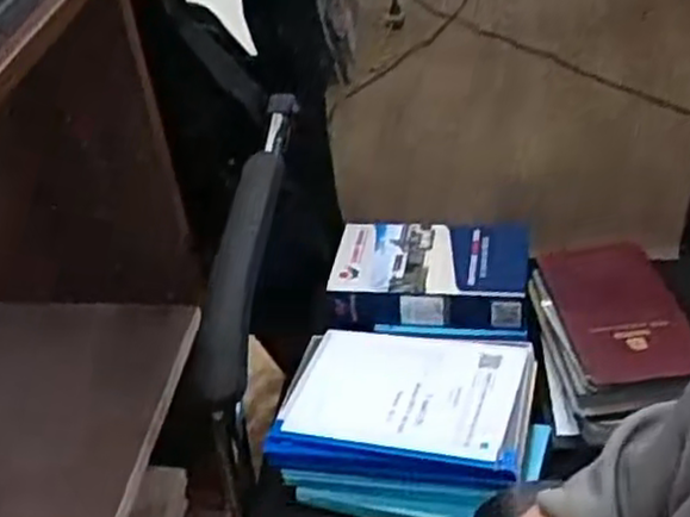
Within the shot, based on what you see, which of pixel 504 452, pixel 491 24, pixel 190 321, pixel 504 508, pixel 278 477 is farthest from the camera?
pixel 491 24

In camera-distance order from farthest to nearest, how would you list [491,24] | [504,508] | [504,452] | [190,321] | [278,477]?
1. [491,24]
2. [190,321]
3. [278,477]
4. [504,452]
5. [504,508]

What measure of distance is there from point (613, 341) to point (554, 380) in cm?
8.8

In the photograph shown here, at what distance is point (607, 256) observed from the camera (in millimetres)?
883

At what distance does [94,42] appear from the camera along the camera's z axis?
0.67 meters

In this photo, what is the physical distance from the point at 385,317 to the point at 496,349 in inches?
6.51

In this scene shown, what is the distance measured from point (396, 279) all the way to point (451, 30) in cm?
197.2

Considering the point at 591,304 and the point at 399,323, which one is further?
the point at 399,323

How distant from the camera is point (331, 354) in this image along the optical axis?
0.82 metres

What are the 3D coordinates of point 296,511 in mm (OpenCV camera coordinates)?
(-43, 222, 764)

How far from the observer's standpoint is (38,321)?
0.88m

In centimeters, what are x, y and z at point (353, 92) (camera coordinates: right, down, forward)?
(2.3, -46.8, 245.2)

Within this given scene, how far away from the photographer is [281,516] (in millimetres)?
764

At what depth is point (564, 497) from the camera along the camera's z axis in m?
0.40

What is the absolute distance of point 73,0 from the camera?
621 mm

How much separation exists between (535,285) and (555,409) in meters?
0.14

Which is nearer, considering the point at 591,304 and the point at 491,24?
the point at 591,304

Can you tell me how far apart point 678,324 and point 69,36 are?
0.57 meters

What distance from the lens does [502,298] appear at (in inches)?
34.53

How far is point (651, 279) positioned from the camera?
0.83 metres

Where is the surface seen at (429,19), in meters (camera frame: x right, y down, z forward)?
(0.253, -0.715, 2.610)

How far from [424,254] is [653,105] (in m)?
1.40

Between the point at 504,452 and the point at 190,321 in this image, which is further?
the point at 190,321
